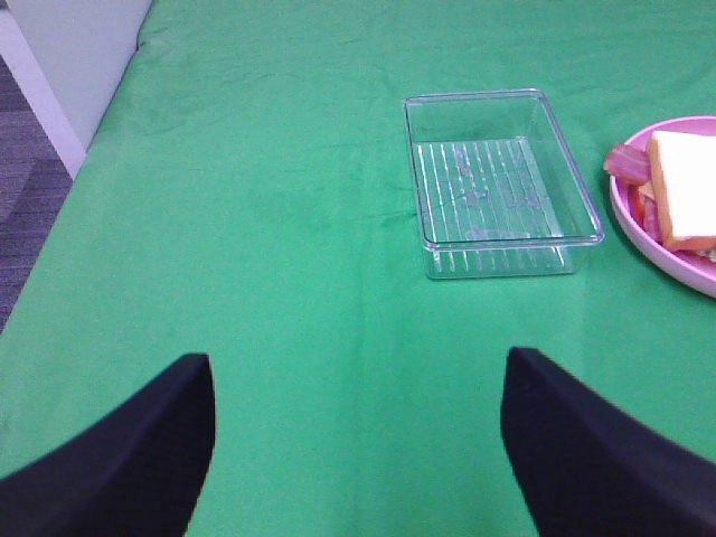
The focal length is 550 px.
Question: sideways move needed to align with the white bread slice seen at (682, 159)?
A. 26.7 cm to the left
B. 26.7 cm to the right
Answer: B. 26.7 cm to the right

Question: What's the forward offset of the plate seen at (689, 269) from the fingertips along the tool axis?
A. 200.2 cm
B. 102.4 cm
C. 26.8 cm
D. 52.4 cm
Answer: C. 26.8 cm

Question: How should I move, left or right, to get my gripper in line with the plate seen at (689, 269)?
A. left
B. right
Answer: B. right

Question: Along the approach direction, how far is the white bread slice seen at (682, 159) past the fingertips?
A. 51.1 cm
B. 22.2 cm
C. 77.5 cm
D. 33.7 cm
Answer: D. 33.7 cm

